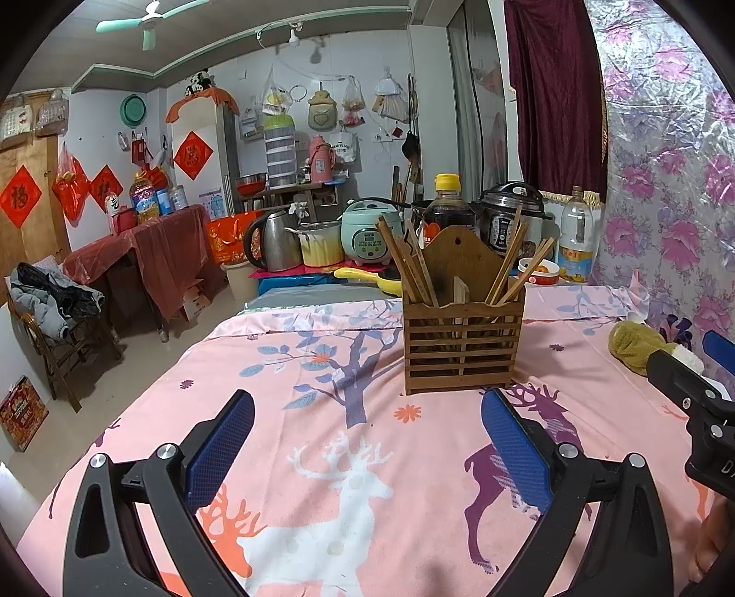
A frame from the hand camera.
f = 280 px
Input: Measure point column 245, row 424 to point column 257, row 450, straight line. (in cm) Leave out the unit.
Output: 20.4
Input: How far does the camera sit from point column 245, row 424? (in cm) Leave out the unit.
Output: 9.4
Input: Between point column 237, row 274 and the slatted wooden holder at column 461, row 349, which is nearer the lens?
Output: slatted wooden holder at column 461, row 349
Input: How far back from the lens is point column 408, row 155? (in cm) Leave out the unit.
Output: 205.2
Input: Is it point column 590, row 386 or point column 325, row 146 that's farther from the camera?
Output: point column 325, row 146
